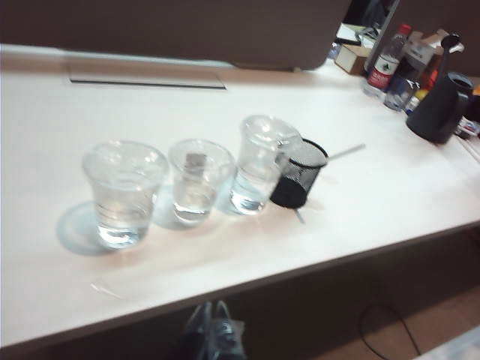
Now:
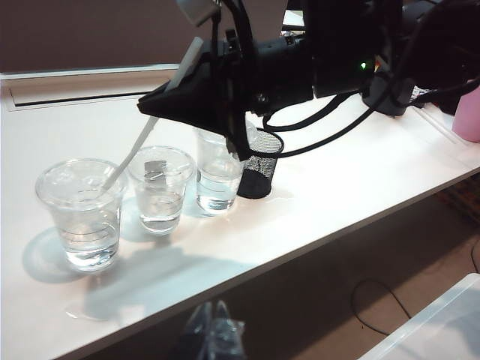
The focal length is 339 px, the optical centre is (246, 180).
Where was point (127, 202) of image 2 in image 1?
[163, 188]
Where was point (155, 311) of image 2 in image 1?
[174, 299]
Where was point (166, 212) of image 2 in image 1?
[198, 204]
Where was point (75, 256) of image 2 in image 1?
[106, 232]
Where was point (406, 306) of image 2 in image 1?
[415, 337]
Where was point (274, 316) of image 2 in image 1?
[280, 325]
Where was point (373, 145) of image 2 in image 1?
[411, 171]
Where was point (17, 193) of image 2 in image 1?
[61, 163]
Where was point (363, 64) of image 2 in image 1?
moved
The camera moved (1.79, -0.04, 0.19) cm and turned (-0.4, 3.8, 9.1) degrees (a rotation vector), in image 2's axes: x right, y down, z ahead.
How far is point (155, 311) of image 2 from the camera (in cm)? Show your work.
Match in image 1: (174, 299)
Lens distortion: small
Without the rotation = (174, 299) rotated by (0.4, -3.8, -9.1) degrees = (170, 310)
Shift in x = 170 − 155 = 15 px
Pixels from centre = 170 − 246 = -76 px
Depth = (focal length × move right − pixels from centre × move ahead) / shift = (339 × 1.79 − (-76) × 0.19) / 15 = (606.81 − (-14.44)) / 15 = 621.25 / 15 = 41.4 cm
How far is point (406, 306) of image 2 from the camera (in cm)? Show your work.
Match in image 1: (415, 337)
Lens distortion: small
Without the rotation = (415, 337) rotated by (0.4, -3.8, -9.1) degrees = (409, 303)
Shift in x = 409 − 406 = 3 px, too small to triangulate
Depth ≈ 142.6 cm
